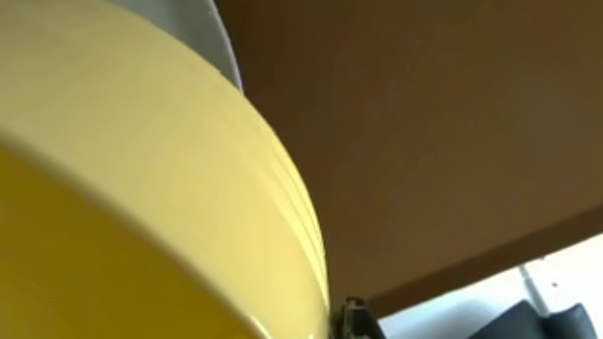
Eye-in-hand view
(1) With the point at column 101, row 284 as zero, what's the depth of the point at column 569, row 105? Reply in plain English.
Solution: Roughly 46.5 centimeters farther from the camera.
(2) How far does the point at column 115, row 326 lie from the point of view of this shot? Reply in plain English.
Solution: Looks like 13.7 centimeters.
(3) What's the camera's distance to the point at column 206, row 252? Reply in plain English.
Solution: I'd estimate 6.9 centimeters.
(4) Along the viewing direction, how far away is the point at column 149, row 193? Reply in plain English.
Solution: Roughly 6.9 centimeters from the viewpoint.
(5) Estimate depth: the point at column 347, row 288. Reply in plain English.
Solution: It's 73.1 centimeters away.
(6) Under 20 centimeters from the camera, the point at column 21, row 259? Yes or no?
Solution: yes
